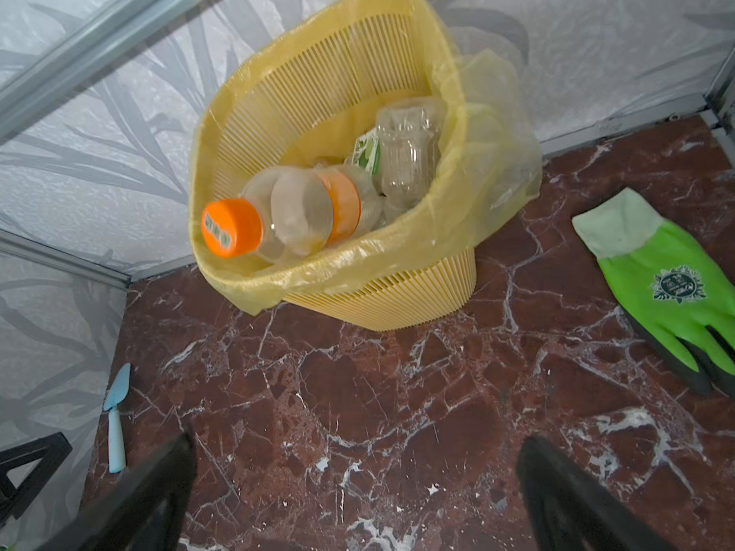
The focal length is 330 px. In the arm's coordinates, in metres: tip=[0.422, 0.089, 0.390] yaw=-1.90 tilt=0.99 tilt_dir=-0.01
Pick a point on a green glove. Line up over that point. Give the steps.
Green glove: at (687, 310)
Going straight down, the gripper lands at: (482, 433)
Offset right in the image: about 0.225 m
Offset up in the image: about 0.109 m
Image right, in the arm's axes = (cos(yaw), sin(yaw)) = (cos(-1.90), sin(-1.90)) = (-0.323, -0.946)
Image up, in the arm's axes = (-sin(yaw), cos(yaw)) = (0.946, -0.323)
Move = offset right * image right + offset up * image up = 0.225 * (-0.323, -0.946) + 0.109 * (0.946, -0.323) = (0.030, -0.248) m
New position = tip + move = (0.422, 0.089) + (0.030, -0.248) = (0.452, -0.159) m
Length of the move = sqrt(0.030^2 + (-0.248)^2) = 0.250 m
Lined up to begin with (within 0.02 m)? 0.250 >= 0.02, so no
